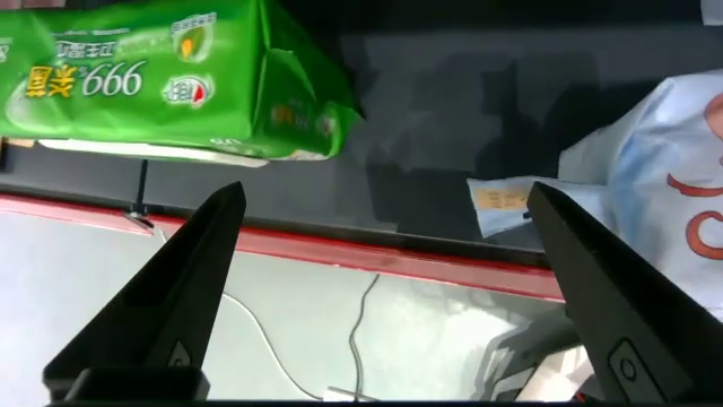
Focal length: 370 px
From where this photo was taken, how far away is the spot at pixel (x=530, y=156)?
It's roughly 8.3 inches from the lens.
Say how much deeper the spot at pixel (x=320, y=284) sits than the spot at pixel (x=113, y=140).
Estimated 40.4 inches.
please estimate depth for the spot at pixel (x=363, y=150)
I'd say 9.2 inches.
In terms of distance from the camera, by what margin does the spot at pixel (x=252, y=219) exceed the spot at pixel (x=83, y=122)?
About 3.2 inches.
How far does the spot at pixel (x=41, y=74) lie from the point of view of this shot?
Roughly 7.1 inches from the viewpoint.
